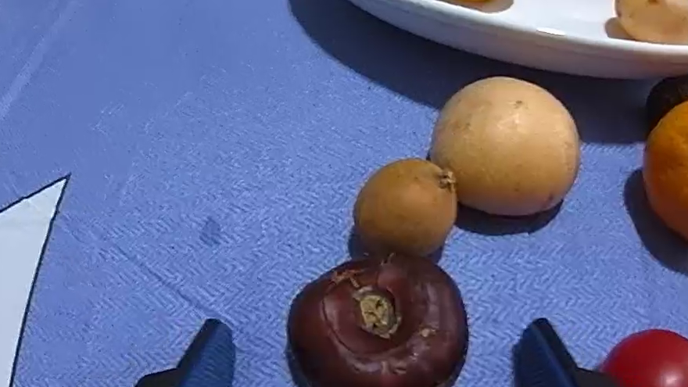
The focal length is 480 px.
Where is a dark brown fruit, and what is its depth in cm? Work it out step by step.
Position in the image: (375, 332)
Edges: (294, 356), (467, 327)
Span in the image = √((467 − 294)² + (356 − 327)²) = 175 px
True span ≈ 4.0 cm
Depth = focal length × true span / span in the image = 480 × 4.0 / 175 = 11.0 cm
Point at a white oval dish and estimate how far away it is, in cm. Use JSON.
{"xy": [562, 7], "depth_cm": 21.1}
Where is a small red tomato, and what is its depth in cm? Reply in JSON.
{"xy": [657, 367], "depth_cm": 8.9}
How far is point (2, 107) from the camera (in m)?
0.189
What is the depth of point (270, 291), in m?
0.131
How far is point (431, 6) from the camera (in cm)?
15.0
